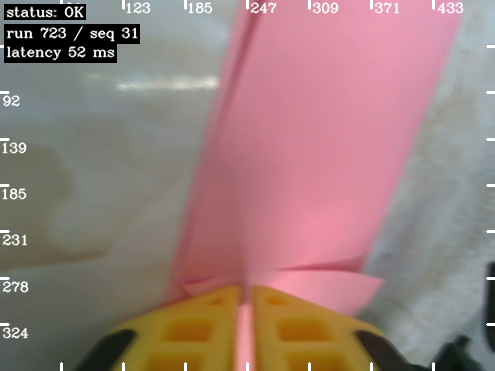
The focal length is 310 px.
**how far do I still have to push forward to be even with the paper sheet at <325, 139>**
2.2 cm in the pointing direction.

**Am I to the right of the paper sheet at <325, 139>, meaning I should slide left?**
nope

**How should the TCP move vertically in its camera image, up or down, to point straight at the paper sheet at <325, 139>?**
Up, in its own frame.

